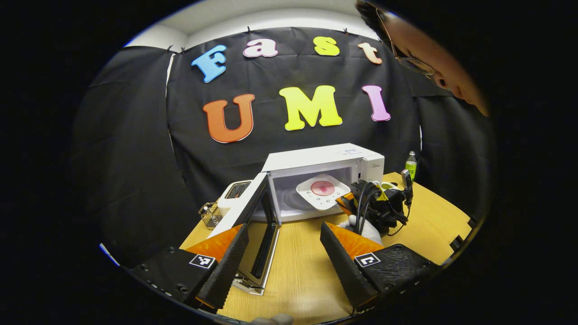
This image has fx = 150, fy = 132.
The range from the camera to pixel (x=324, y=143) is 81 centimeters.
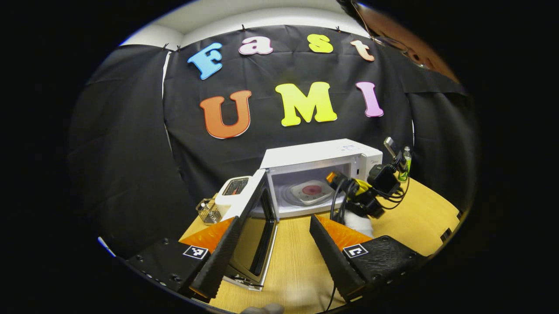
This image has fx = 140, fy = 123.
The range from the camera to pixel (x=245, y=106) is 70 centimeters.
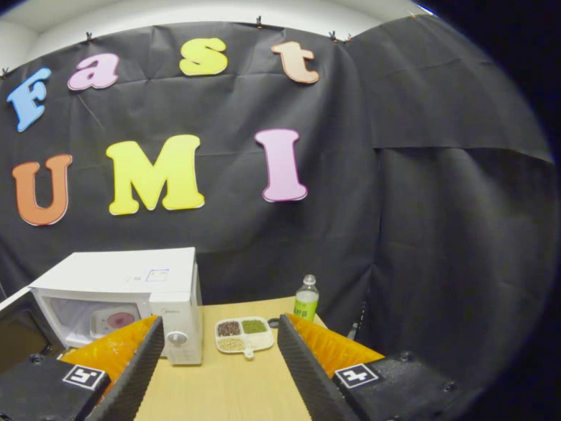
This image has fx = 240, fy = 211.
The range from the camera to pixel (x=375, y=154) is 97 centimeters.
